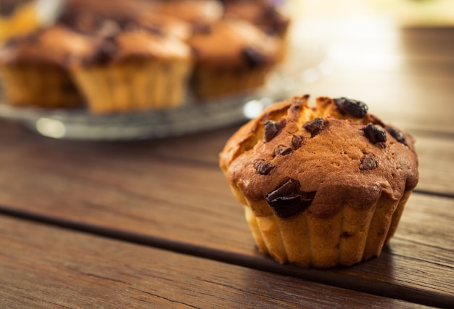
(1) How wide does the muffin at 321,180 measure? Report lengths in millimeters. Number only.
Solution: 71
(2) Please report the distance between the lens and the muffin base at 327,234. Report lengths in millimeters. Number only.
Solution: 260
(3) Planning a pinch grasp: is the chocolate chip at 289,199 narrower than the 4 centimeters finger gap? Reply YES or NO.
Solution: YES
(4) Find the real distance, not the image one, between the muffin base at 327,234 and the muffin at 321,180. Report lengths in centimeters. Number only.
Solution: 2.2
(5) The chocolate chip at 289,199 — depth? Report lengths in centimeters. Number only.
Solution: 25.2
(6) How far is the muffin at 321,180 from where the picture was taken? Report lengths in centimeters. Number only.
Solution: 25.2
